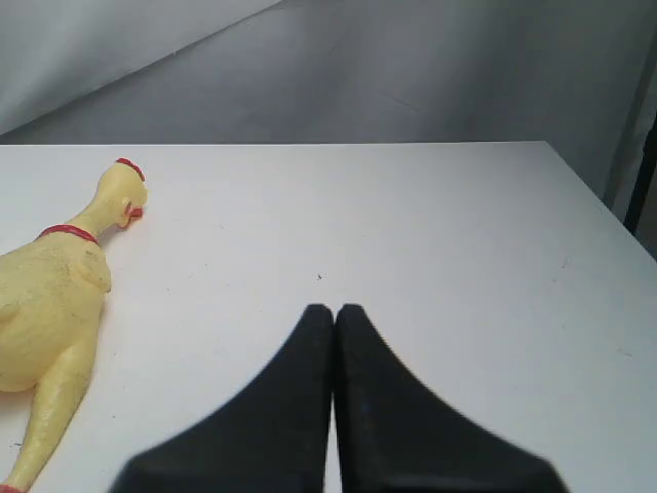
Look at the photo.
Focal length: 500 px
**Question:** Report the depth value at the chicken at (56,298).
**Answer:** The depth is 0.326 meters.

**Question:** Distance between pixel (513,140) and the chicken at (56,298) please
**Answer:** Best guess: 0.765 meters.

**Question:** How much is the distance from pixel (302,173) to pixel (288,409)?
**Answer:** About 0.541 meters, straight-line.

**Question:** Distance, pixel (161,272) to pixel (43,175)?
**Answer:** Looks like 0.262 meters.

